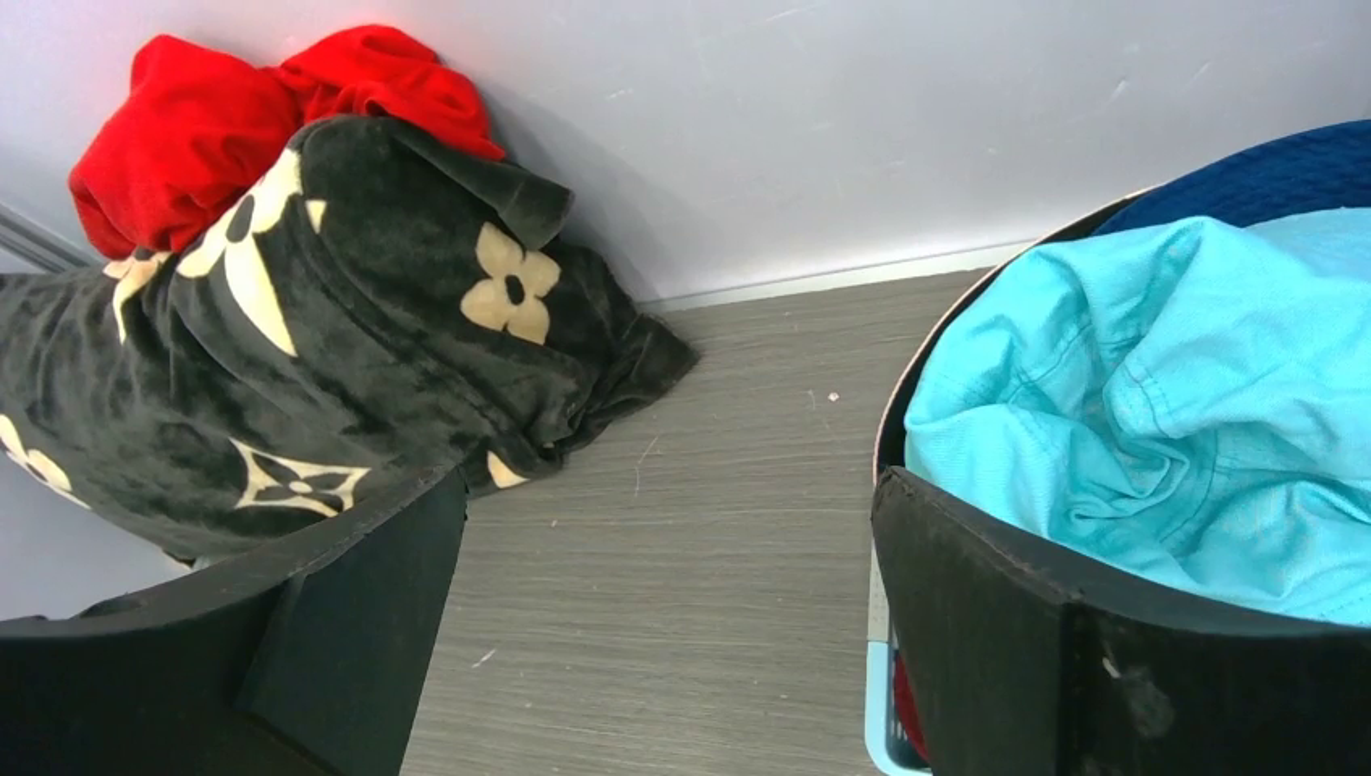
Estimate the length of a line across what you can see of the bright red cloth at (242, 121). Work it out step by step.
Actual span ≈ 27.5 cm
Endpoints: (72, 170), (439, 66)
Span in the image = sqrt((439 - 72)^2 + (170 - 66)^2) = 381 px
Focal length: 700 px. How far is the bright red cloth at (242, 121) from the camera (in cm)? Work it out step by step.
Distance = focal length * actual span / span in the image = 700 * 27.5 / 381 = 50.5 cm
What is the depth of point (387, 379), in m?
0.51
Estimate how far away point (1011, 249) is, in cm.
54.8
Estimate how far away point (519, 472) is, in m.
0.61
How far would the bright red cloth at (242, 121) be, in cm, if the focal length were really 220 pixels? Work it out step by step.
Distance = focal length * actual span / span in the image = 220 * 27.5 / 381 = 15.9 cm
